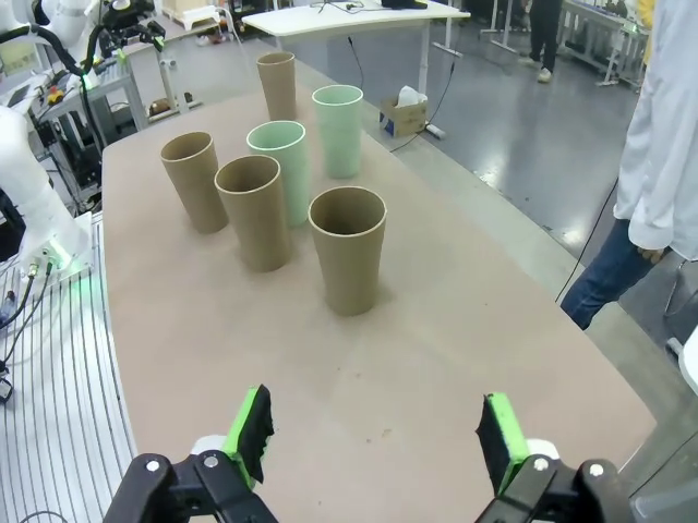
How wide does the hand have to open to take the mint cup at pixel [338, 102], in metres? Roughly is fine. approx. 0.07 metres
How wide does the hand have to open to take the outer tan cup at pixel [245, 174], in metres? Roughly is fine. approx. 0.08 metres
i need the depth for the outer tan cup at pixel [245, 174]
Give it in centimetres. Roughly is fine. approx. 53 centimetres
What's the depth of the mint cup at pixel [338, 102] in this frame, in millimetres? approx. 672 millimetres
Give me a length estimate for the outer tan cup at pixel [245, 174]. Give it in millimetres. approx. 172 millimetres
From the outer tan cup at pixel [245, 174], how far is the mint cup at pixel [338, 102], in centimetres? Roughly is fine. approx. 26 centimetres
